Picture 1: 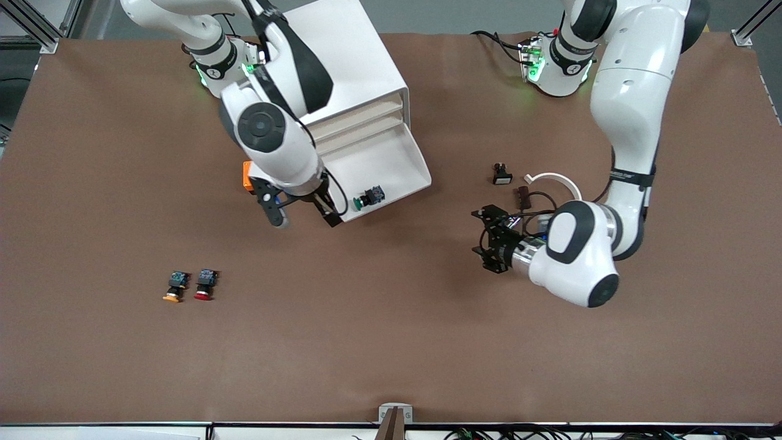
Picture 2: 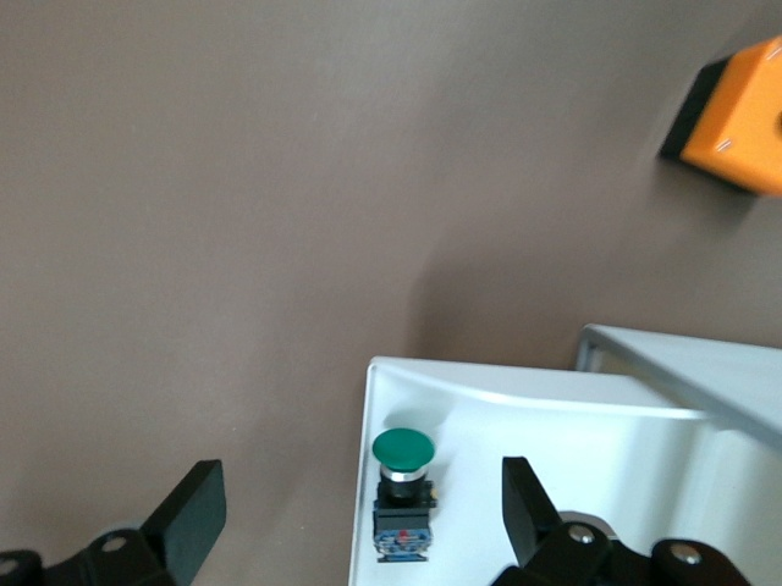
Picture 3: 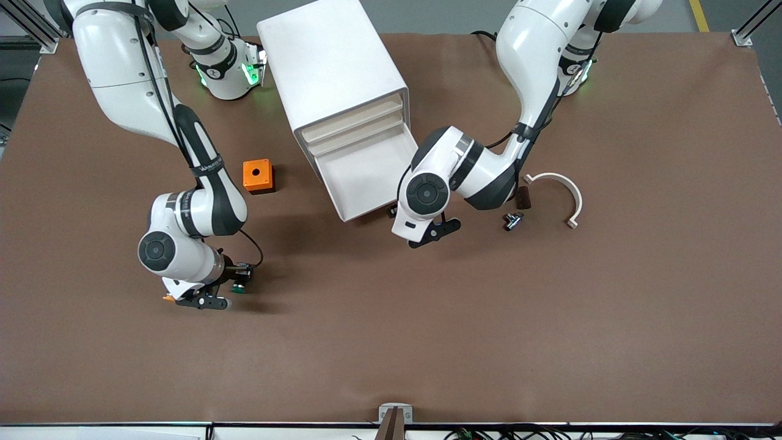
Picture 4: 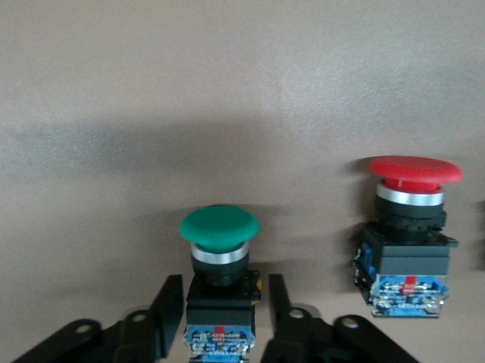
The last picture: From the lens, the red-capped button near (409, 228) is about 13cm away.
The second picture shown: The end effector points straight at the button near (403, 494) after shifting 2cm right and 8cm down.
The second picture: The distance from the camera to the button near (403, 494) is 29cm.
